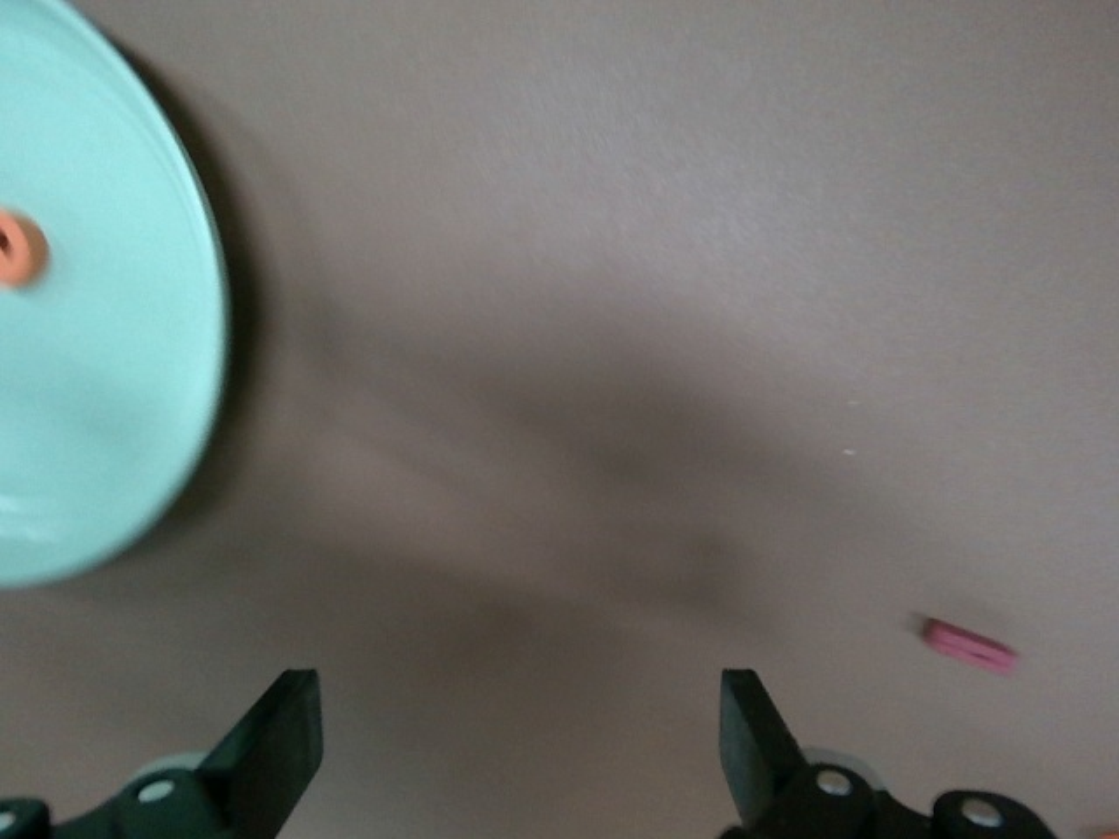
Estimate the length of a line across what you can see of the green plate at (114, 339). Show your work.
Real size ≈ 15.2 cm
Edge pixels: (113, 51), (113, 554)
Size in the image = 554 − 51 = 503 px
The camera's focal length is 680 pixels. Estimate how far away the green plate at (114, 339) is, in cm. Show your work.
Depth = focal length × real size / size in the image = 680 × 15.2 / 503 = 20.5 cm
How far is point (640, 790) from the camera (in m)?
0.251
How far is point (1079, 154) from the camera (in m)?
0.189
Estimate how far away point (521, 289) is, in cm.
21.4
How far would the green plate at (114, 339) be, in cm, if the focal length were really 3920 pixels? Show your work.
Depth = focal length × real size / size in the image = 3920 × 15.2 / 503 = 118.5 cm
